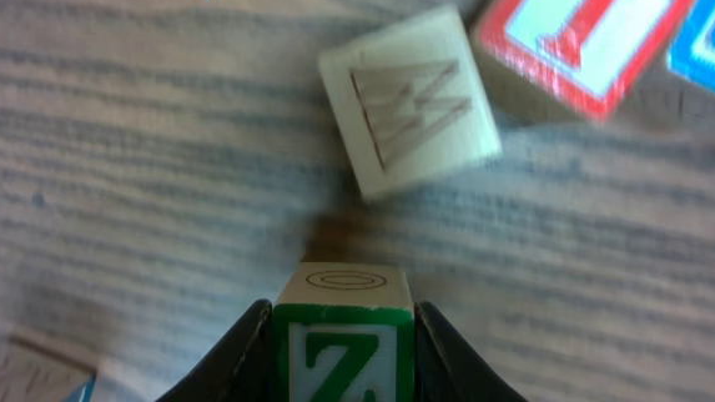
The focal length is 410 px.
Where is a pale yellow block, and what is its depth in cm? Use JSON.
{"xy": [402, 83], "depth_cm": 7.8}
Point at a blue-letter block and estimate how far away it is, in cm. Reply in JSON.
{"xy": [708, 53], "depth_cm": 7.4}
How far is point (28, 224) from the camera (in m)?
0.121
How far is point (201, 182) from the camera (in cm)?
11.5
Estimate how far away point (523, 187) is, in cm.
10.8
